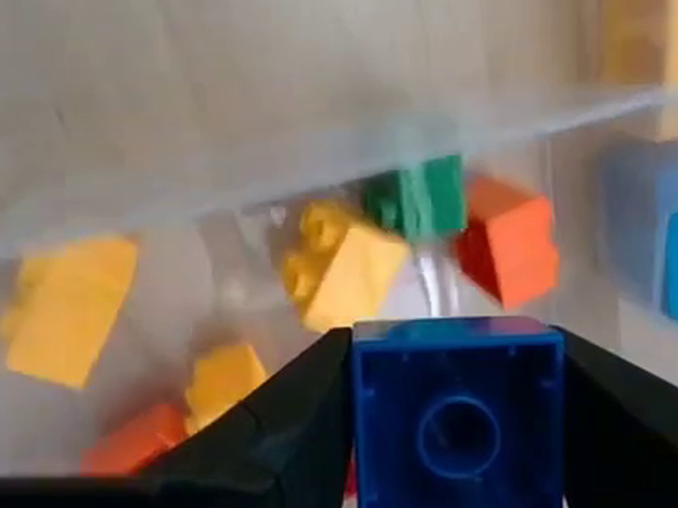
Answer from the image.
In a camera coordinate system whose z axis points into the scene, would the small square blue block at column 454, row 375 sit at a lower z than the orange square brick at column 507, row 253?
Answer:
yes
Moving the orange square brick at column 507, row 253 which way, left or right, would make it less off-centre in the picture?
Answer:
left
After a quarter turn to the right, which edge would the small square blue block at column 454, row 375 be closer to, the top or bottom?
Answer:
bottom
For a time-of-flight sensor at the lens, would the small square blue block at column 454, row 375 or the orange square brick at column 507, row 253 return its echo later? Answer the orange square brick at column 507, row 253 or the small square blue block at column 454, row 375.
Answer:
the orange square brick
